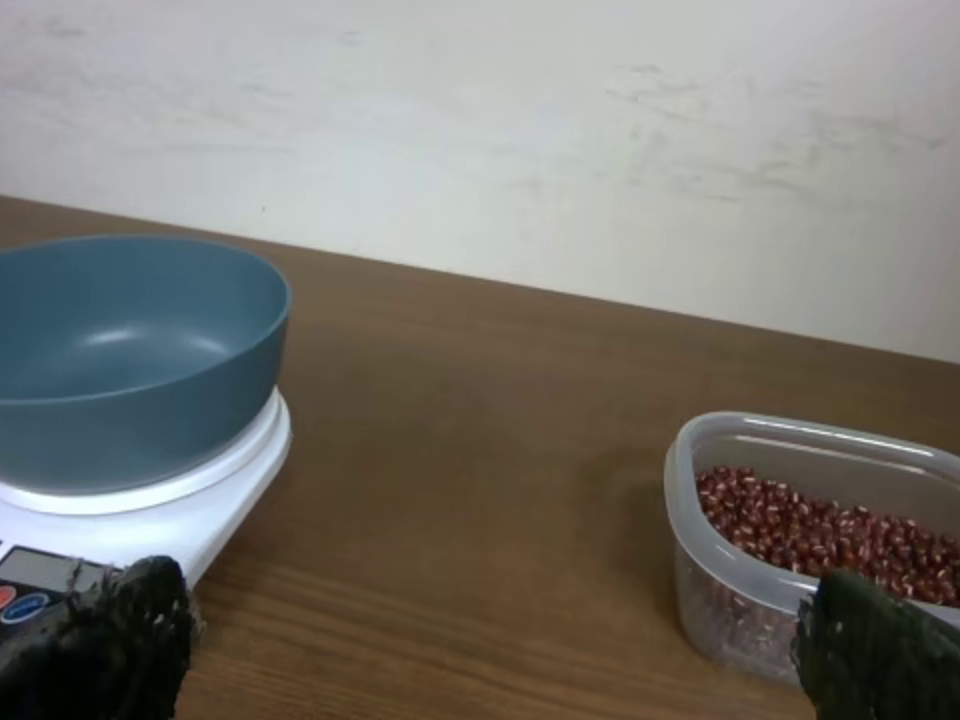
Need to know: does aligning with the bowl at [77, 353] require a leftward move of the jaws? yes
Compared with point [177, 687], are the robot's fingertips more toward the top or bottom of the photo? top
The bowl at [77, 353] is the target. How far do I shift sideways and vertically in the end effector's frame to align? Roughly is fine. 9 in left, 3 in down
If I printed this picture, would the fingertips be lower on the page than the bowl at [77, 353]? yes
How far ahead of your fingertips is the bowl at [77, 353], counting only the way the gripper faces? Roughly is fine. ~10 in
